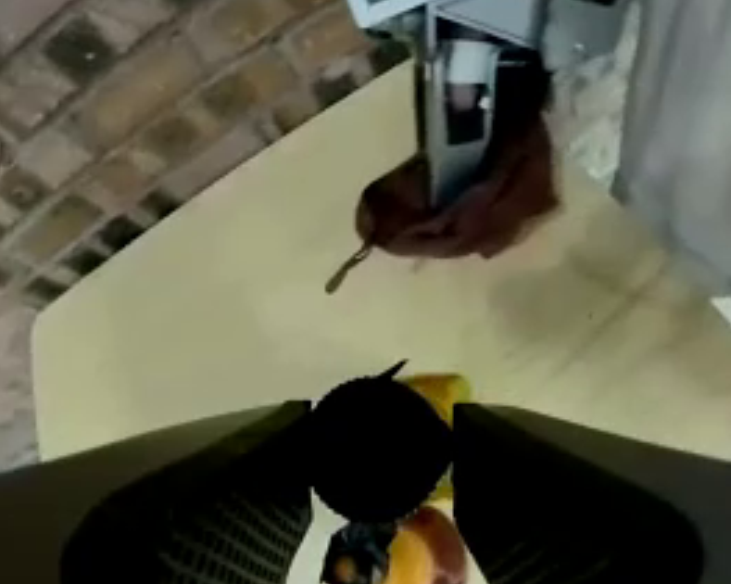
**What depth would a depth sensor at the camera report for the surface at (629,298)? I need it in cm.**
27 centimeters

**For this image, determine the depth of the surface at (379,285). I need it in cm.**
33 centimeters

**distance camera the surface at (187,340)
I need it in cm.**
38 centimeters

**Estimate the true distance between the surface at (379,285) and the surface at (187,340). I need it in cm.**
19 centimeters

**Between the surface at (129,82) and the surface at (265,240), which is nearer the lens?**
the surface at (129,82)

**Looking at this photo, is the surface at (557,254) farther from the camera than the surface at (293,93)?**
no

